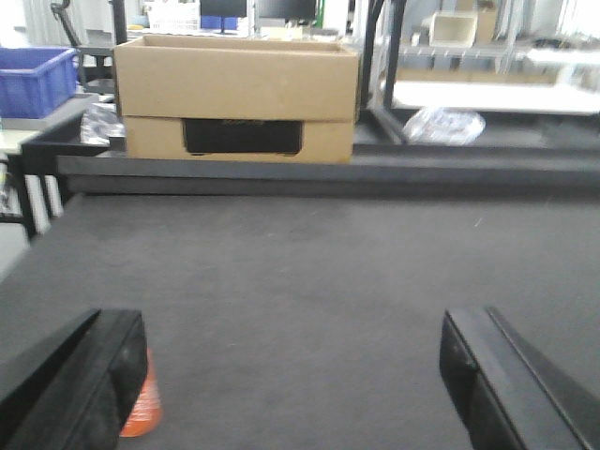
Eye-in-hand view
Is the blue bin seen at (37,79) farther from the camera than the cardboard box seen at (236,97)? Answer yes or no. yes
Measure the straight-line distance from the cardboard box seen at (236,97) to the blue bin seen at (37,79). approximately 864 mm
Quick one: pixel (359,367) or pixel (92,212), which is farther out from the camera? pixel (92,212)
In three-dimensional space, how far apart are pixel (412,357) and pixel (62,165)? approximately 731 mm
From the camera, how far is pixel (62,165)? approximately 905 mm
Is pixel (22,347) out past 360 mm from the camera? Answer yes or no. yes
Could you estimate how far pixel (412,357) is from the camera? approximately 555 mm
